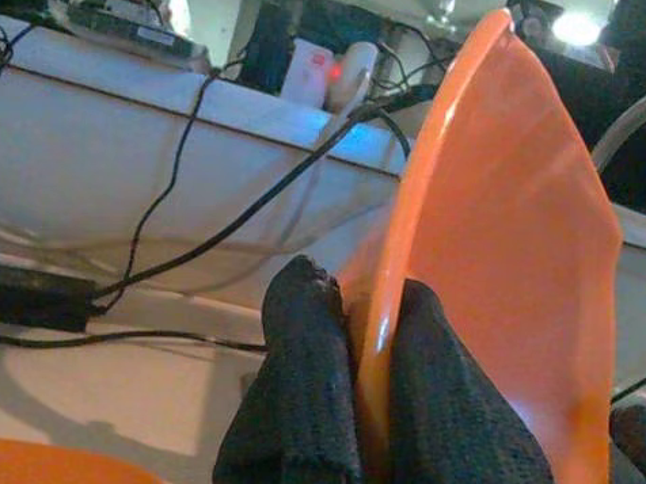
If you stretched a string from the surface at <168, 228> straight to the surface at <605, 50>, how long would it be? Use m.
roughly 0.517 meters
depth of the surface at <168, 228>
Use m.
The depth is 0.468 meters.
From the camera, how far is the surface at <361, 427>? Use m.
0.067 meters from the camera.
